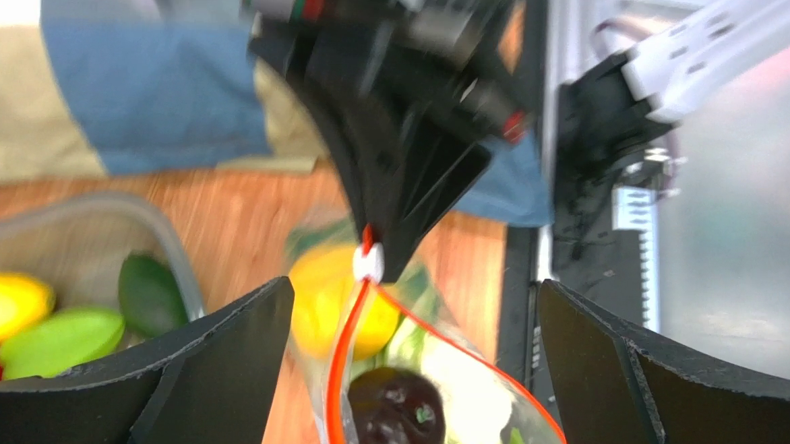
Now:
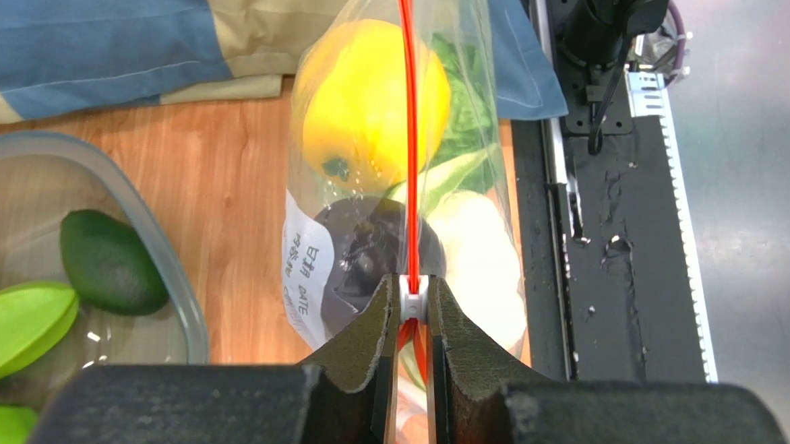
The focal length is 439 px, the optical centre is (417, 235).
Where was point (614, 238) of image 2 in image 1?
hidden
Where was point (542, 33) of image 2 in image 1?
[547, 143]
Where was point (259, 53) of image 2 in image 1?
[298, 142]
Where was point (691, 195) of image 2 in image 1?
[663, 306]
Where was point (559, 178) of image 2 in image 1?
[541, 276]
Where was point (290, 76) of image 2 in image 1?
[324, 157]
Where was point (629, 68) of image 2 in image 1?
[619, 184]
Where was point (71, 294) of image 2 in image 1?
[119, 322]
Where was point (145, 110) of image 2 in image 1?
[202, 172]
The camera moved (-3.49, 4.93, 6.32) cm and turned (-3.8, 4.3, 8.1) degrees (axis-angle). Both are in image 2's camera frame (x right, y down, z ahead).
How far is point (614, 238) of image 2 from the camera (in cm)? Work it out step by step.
In image 1: hidden, so can't triangulate
Estimated depth ≈ 40.4 cm
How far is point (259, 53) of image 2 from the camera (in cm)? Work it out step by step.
In image 1: (298, 142)
Lens distortion: small
Corrected for the turn = (298, 142) rotated by (3.8, -4.3, -8.1) degrees = (245, 129)
Disparity in y = 129 - 53 = 76 px
Pixels from centre = 129 - 235 = -106 px
Depth = (focal length × move down - pixels from centre × move ahead) / disparity = (439 × 4.93 - (-106) × 6.32) / 76 = (2164.27 - (-669.92)) / 76 = 2834.19 / 76 = 37.3 cm
